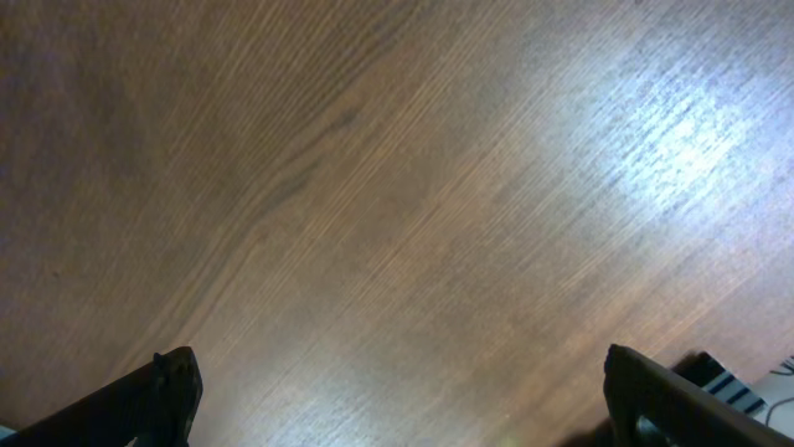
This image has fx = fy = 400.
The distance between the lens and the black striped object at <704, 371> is 311 mm.
